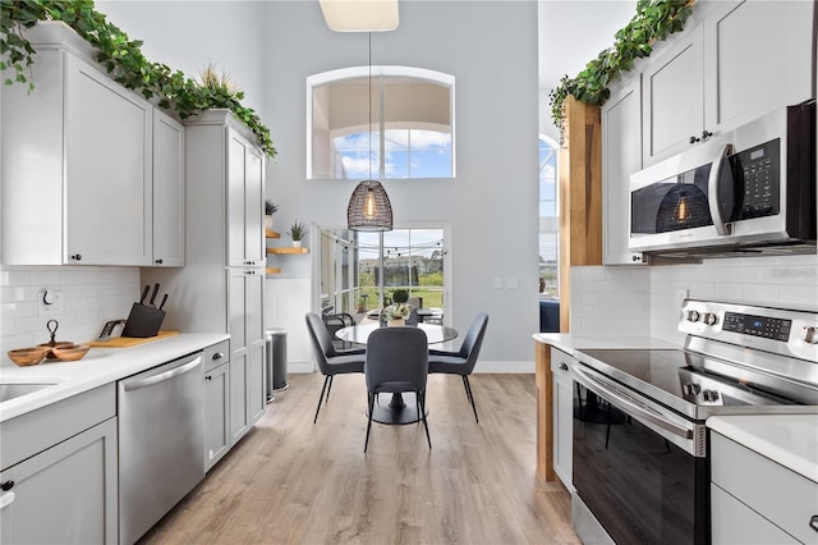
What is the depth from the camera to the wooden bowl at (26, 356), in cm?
184.7
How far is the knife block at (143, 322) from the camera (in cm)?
251.4
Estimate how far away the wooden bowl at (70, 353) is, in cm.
194.7
